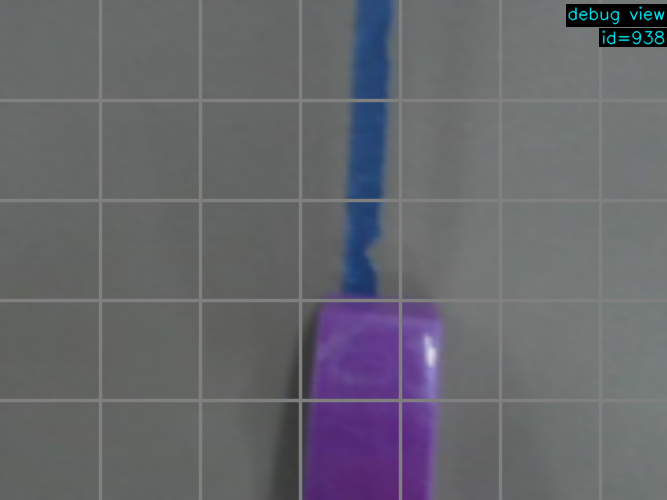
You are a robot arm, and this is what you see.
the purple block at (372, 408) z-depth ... 21.4 centimetres.
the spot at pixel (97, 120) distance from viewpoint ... 23.7 centimetres.
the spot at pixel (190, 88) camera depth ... 23.4 centimetres.
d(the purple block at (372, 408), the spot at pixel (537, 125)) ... 8.5 centimetres.
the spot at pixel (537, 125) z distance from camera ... 23.1 centimetres.
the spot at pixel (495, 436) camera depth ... 24.6 centimetres.
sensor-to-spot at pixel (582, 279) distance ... 23.7 centimetres.
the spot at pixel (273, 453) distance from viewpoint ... 25.1 centimetres.
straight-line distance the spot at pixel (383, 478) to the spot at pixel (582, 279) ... 7.6 centimetres.
